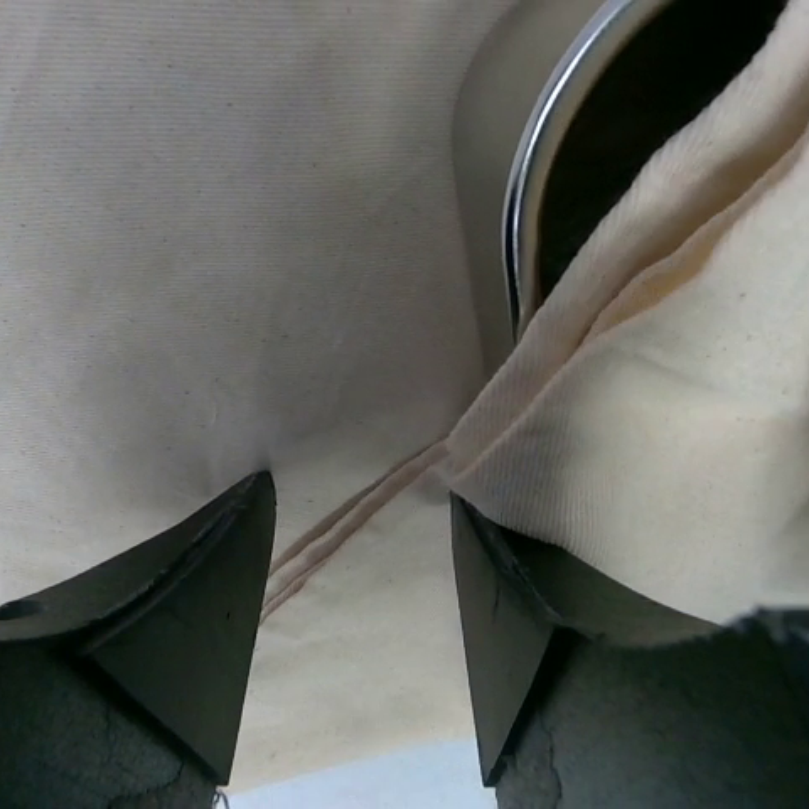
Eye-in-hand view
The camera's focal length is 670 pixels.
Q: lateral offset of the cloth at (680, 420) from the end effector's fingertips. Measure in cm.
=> right by 7.0 cm
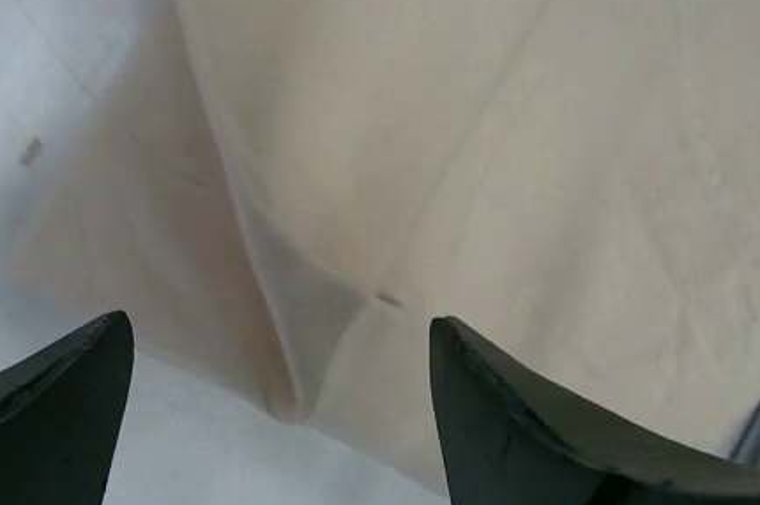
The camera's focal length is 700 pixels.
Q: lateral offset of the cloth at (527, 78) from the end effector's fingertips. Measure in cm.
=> right by 7.9 cm
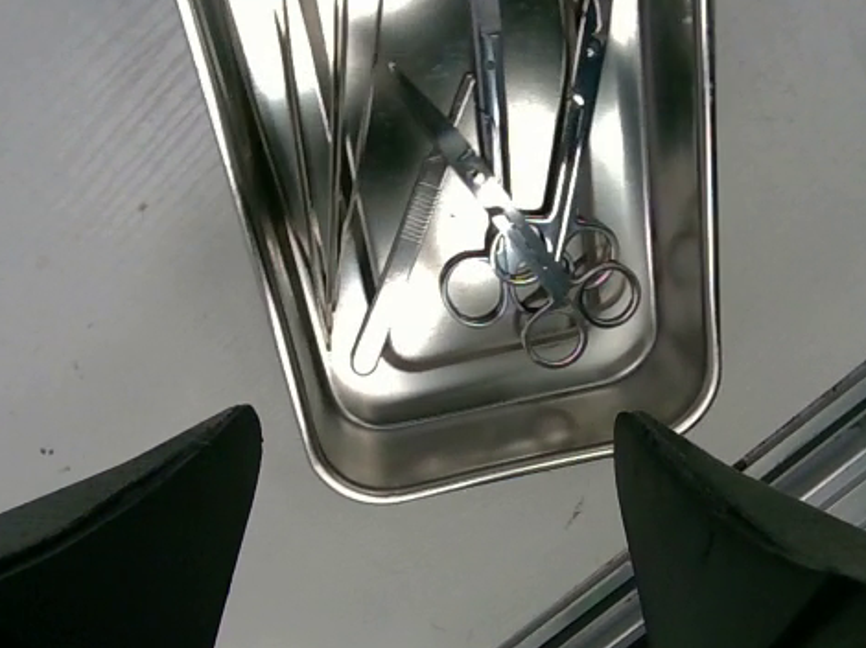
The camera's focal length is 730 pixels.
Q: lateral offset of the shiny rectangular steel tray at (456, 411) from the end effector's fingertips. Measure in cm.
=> right by 0.1 cm
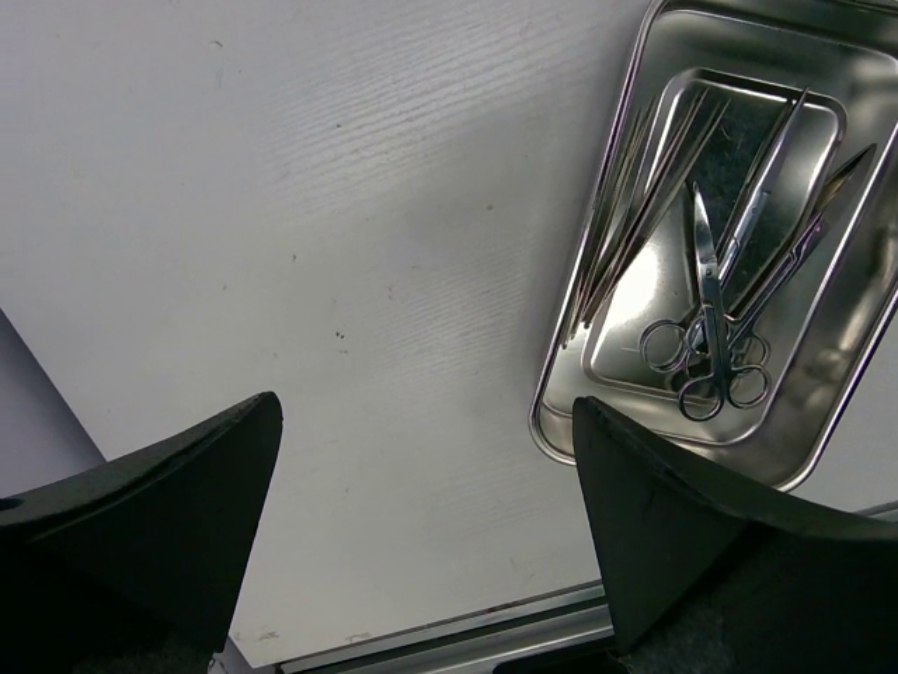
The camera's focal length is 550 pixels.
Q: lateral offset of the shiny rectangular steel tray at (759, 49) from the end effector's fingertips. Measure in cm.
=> right by 15.4 cm
